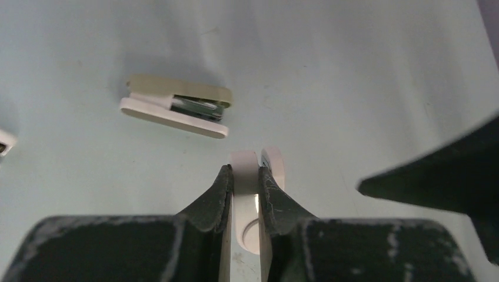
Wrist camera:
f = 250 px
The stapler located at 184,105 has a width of 1.8 inches.
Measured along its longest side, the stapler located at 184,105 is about 3.6 inches.
